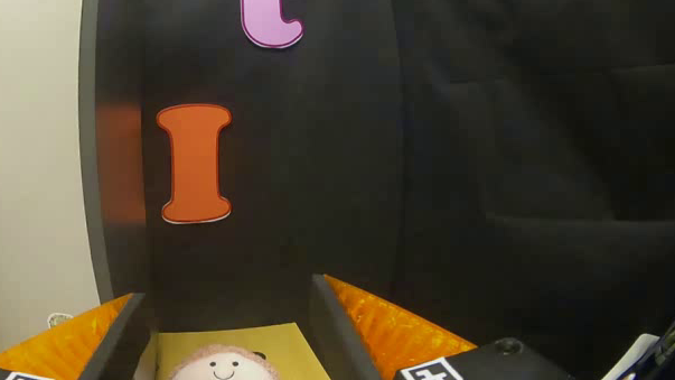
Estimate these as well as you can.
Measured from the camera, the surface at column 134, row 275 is 46.0 cm away.
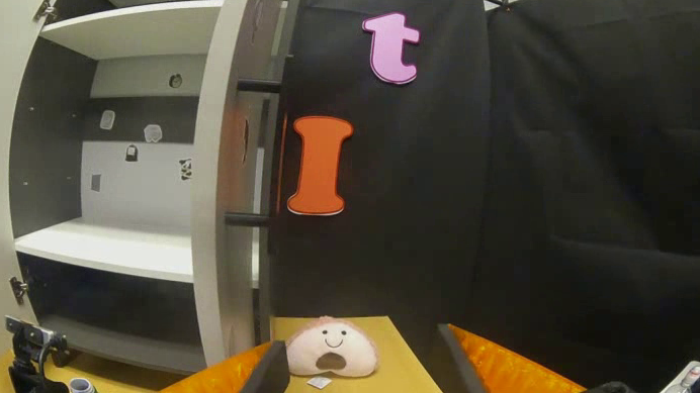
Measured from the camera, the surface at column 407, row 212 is 96.6 cm away.
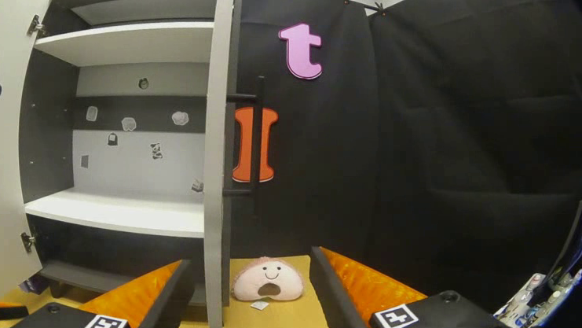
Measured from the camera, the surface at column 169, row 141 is 67.3 cm away.
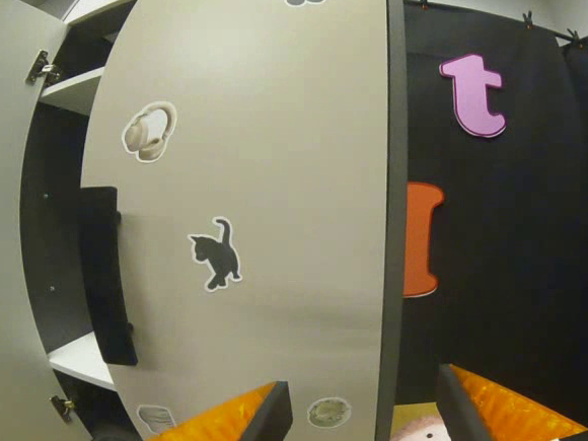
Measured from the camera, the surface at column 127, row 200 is 28.9 cm away.
